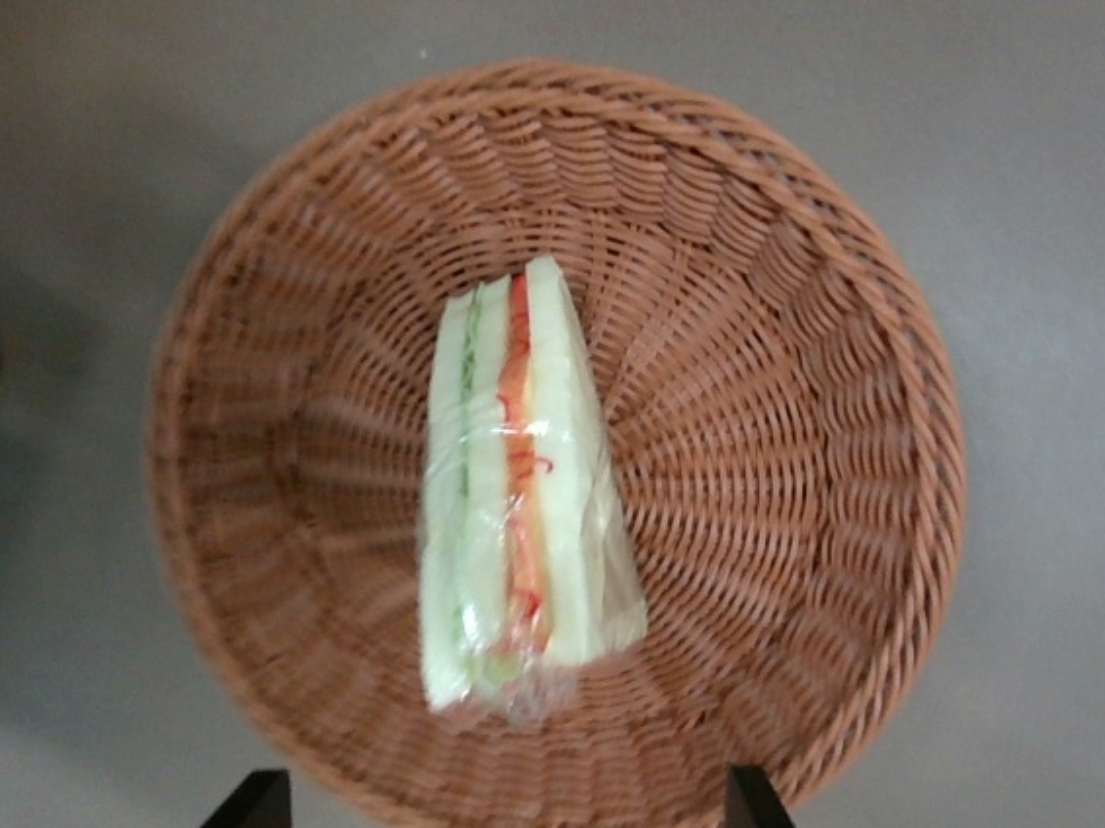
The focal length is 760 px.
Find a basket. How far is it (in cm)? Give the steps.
Location: (807, 389)
Opposite edges: (197, 640), (915, 289)
Size in the image = √((915 - 197)² + (640 - 289)²) = 799 px
Real size ≈ 29.1 cm
Depth = focal length × real size / size in the image = 760 × 29.1 / 799 = 27.7 cm
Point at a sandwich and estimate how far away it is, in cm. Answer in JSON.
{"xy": [516, 498], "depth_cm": 21.7}
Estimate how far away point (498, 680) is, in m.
0.203
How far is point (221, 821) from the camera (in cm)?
12.0
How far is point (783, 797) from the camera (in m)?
0.276
